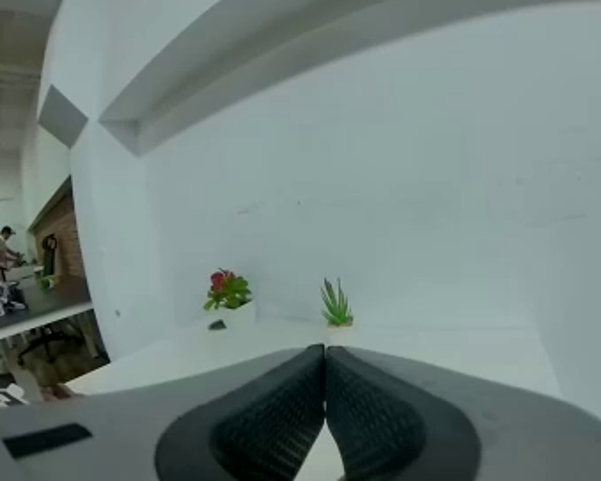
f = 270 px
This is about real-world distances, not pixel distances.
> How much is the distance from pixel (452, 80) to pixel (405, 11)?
18.1 cm
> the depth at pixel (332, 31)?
48.3 cm
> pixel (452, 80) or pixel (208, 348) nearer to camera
pixel (452, 80)
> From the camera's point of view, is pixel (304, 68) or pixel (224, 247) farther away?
pixel (224, 247)
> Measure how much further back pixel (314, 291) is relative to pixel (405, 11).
23.8 cm
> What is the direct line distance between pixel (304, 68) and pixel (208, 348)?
67.9 cm
